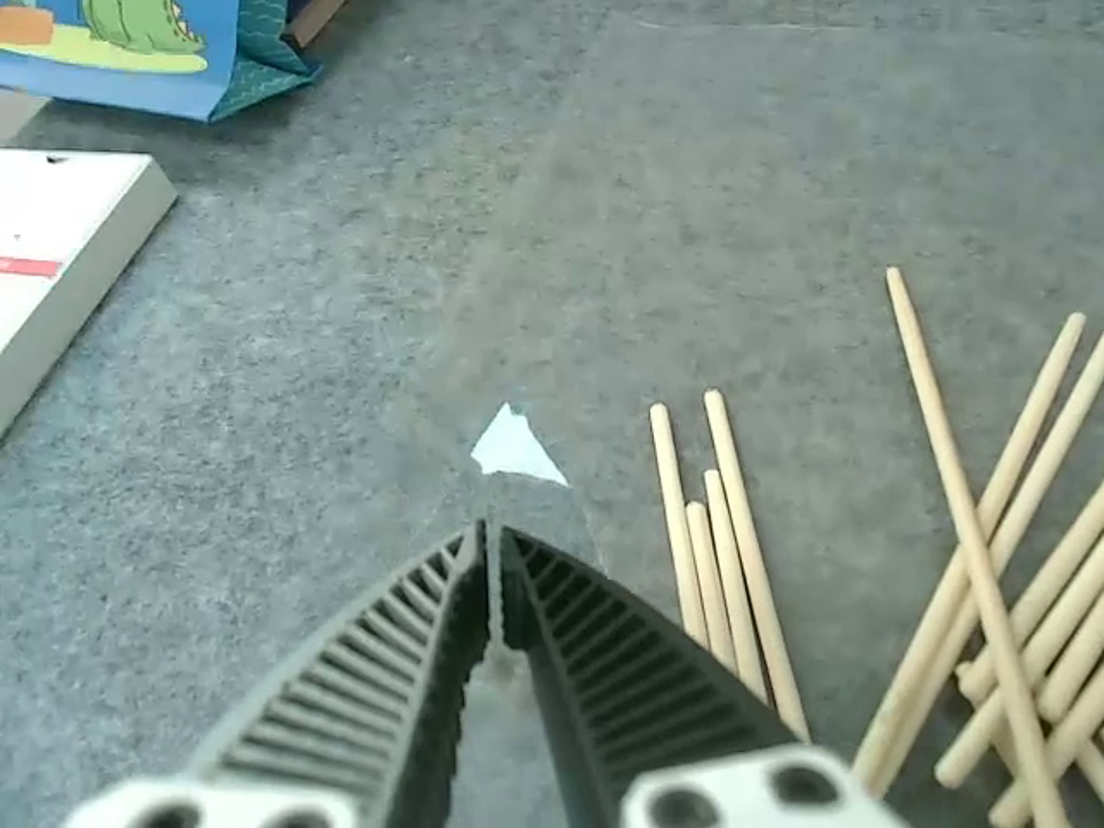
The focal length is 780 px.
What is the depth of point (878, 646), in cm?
19.8
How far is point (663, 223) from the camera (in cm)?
29.8
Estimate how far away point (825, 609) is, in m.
0.205
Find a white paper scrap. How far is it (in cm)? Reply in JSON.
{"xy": [513, 445], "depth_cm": 25.2}
